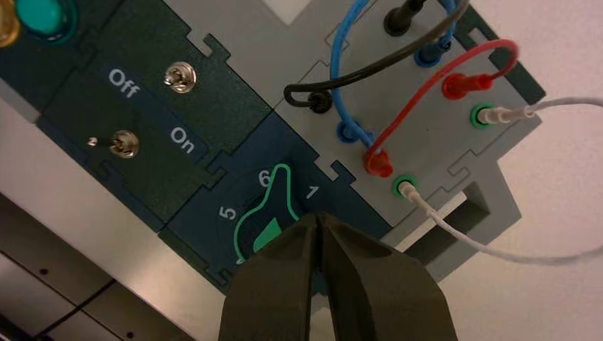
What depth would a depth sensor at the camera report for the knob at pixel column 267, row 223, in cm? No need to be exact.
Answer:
16 cm
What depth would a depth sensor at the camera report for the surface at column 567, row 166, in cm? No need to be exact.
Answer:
25 cm
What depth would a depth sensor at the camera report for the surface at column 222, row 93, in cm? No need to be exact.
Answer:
17 cm
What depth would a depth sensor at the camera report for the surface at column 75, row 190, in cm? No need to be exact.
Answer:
28 cm
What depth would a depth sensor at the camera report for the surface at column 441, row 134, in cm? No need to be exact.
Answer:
17 cm
